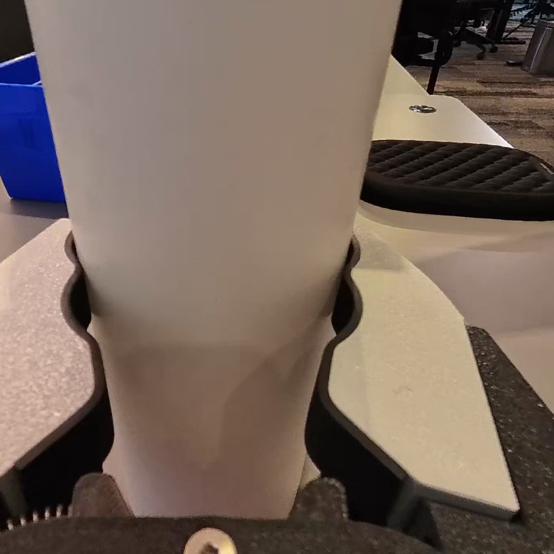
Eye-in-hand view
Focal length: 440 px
**Question:** Please report the distance between the lens and the spot at pixel (129, 134). Use mm. Return JSON.
**Answer:** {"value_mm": 69}

**Question:** Which one's nearer, the spot at pixel (312, 217) or the spot at pixel (498, 158)? Return JSON.
**Answer:** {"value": "spot at pixel (312, 217)"}

**Question:** Tell me the distance from the viewpoint to the spot at pixel (189, 395). Use mm. Return JSON.
**Answer:** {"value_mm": 107}

**Question:** Tell me the distance from the camera to the spot at pixel (66, 485). Use mm. Return JSON.
**Answer:** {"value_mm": 68}

**Question:** distance from camera to the spot at pixel (64, 477) in mm? Return JSON.
**Answer:** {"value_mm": 67}

**Question:** How far away does the spot at pixel (229, 107) sit from the point where this was shot in mm? Return JSON.
**Answer:** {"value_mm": 67}

**Question:** How far from the spot at pixel (229, 107) is the spot at pixel (498, 158) in mm? Return JSON.
**Answer:** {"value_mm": 438}

